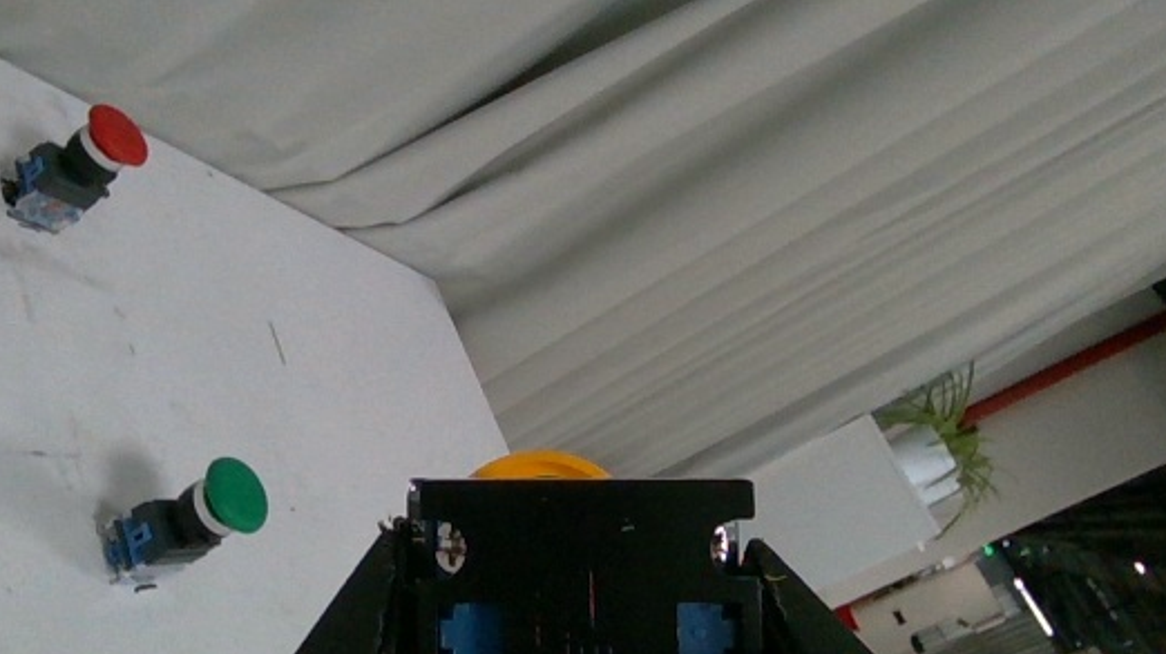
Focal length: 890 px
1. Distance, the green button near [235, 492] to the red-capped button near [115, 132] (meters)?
About 0.209 meters.
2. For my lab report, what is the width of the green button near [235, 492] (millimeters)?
About 37 millimeters.
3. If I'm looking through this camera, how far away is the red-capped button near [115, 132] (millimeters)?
About 472 millimeters.
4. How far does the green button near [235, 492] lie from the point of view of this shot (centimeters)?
About 40.8 centimeters.
